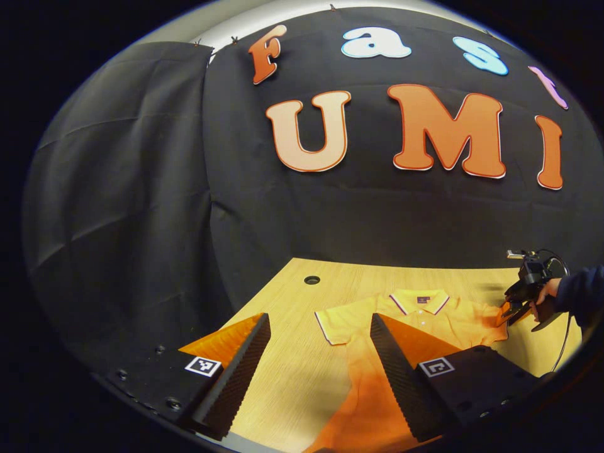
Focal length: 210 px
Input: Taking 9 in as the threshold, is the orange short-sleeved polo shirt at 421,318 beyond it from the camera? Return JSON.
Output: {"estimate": true}
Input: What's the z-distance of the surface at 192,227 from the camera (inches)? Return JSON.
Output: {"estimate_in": 27.9}
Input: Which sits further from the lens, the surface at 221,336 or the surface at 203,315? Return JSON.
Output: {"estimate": "surface at 203,315"}
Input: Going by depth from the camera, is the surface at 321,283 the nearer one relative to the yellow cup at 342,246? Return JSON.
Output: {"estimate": null}
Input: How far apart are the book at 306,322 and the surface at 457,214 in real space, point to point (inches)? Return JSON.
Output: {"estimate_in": null}
